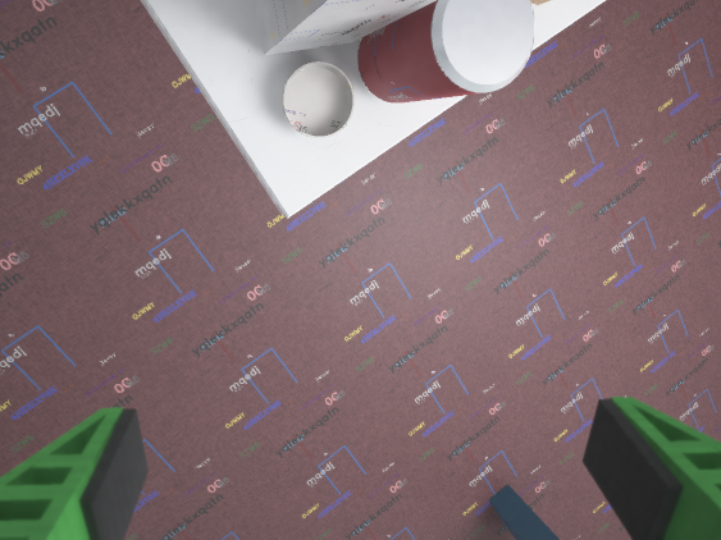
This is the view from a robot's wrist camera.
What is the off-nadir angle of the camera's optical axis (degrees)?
approx. 26 degrees

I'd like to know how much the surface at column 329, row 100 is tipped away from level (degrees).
approx. 0 degrees

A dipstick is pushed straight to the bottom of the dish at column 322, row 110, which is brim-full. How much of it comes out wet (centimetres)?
approx. 1 cm

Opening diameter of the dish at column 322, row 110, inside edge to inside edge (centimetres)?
approx. 5 cm

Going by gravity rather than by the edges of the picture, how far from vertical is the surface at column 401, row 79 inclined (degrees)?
approx. 0 degrees

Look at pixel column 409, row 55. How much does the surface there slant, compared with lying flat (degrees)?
approx. 90 degrees

